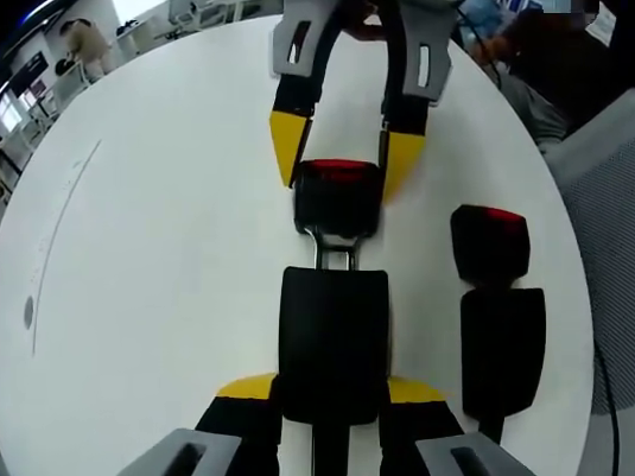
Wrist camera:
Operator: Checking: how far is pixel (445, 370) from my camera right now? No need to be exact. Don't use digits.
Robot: Twelve centimetres
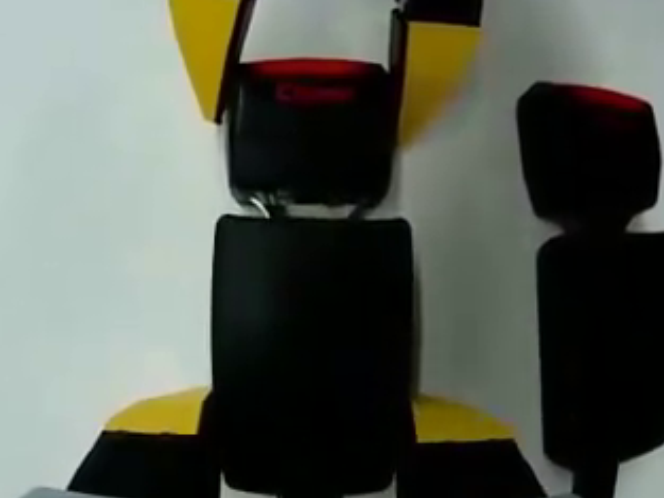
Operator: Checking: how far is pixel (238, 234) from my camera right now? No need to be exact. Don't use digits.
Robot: Eleven centimetres
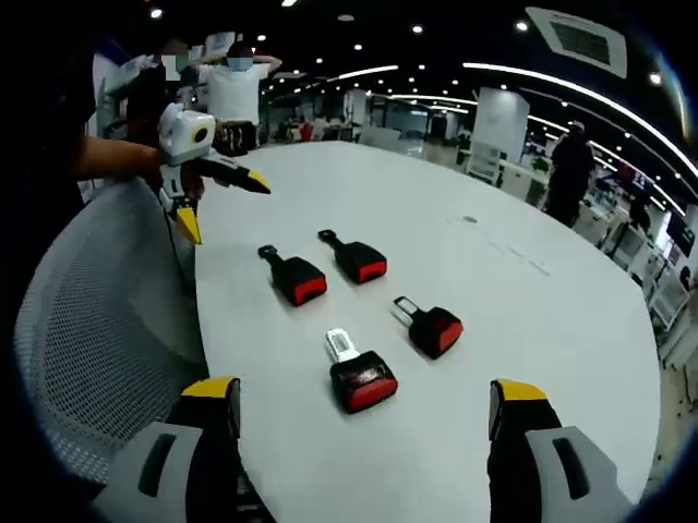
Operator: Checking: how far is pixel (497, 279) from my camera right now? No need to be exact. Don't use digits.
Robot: Thirty-six centimetres
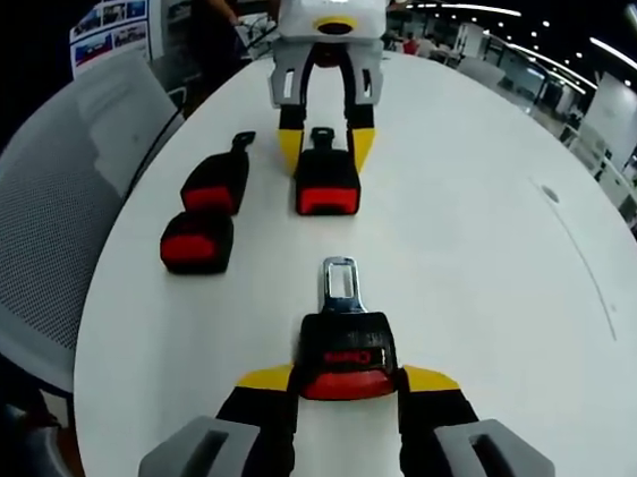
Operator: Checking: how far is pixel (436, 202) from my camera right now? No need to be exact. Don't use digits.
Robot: Twenty-two centimetres
